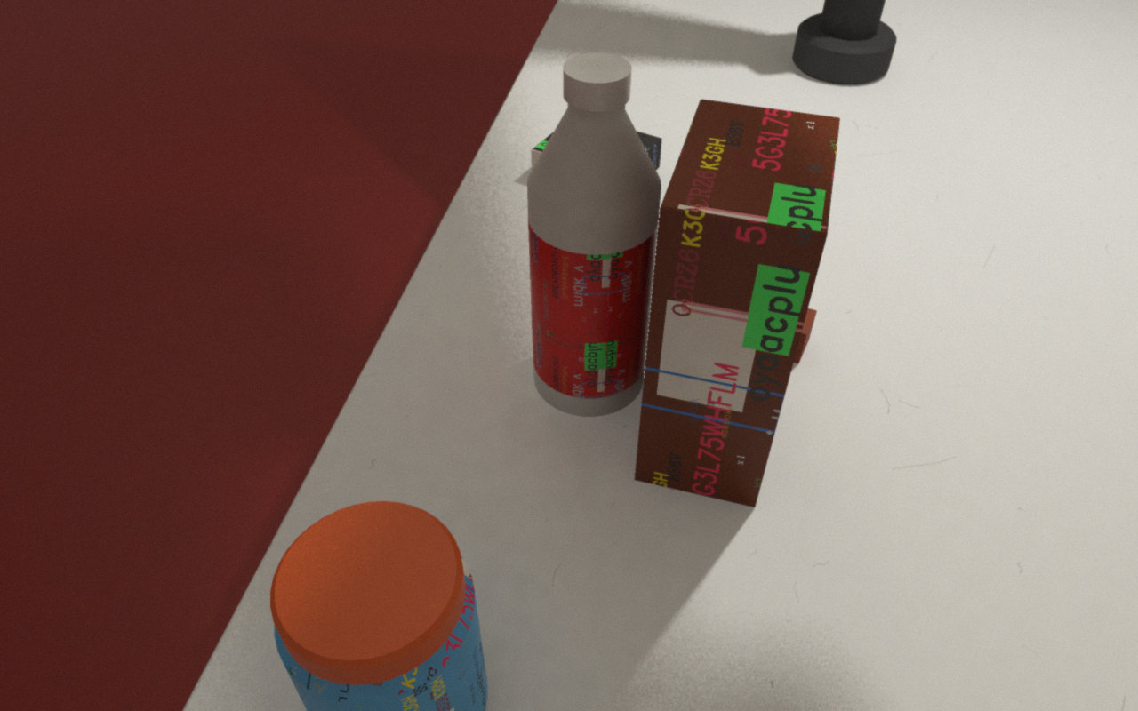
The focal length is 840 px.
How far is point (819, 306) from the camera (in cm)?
54.4
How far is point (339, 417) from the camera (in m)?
0.473
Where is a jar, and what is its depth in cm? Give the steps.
Position in the image: (379, 614)
Edge pixels: (270, 606), (476, 606)
Size in pixels = 476 - 270 = 206 px
True size: about 6.9 cm
Distance = focal length * true size / size in pixels = 840 * 6.9 / 206 = 28.1 cm
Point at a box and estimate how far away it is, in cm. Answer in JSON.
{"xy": [732, 293], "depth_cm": 34.1}
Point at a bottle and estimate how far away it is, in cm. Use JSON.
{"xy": [592, 244], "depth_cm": 39.1}
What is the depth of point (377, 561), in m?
0.291
